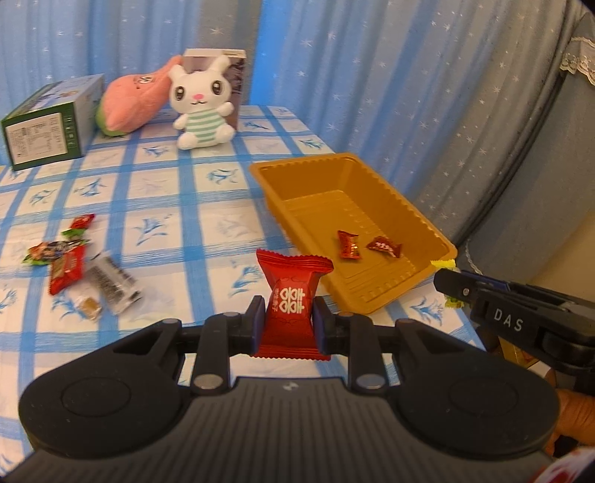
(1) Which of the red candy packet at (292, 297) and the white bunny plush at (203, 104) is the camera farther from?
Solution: white bunny plush
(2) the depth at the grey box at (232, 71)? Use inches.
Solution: 19.9
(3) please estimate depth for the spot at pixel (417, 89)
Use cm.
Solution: 79.0
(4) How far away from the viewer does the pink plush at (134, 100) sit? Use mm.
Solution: 473
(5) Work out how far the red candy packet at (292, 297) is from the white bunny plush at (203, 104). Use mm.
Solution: 467
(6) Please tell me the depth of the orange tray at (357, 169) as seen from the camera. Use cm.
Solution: 48.5
